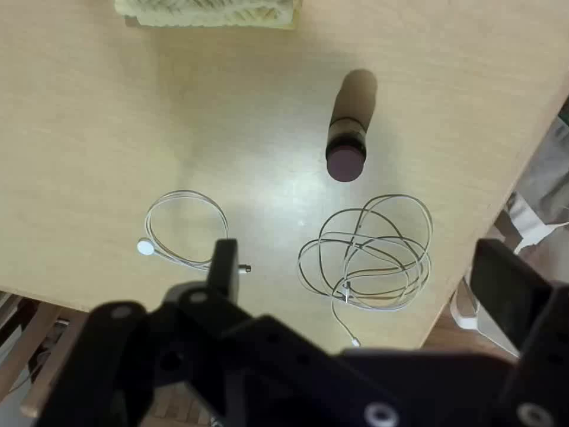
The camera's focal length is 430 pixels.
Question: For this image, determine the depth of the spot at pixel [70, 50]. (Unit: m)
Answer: 0.537

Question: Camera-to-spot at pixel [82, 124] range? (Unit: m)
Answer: 0.589

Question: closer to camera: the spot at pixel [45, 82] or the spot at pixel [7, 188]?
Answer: spot at pixel [45, 82]

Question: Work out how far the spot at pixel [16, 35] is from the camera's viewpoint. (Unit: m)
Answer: 0.536

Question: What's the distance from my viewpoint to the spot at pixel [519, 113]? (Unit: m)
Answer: 0.513

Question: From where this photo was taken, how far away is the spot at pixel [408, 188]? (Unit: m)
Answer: 0.582

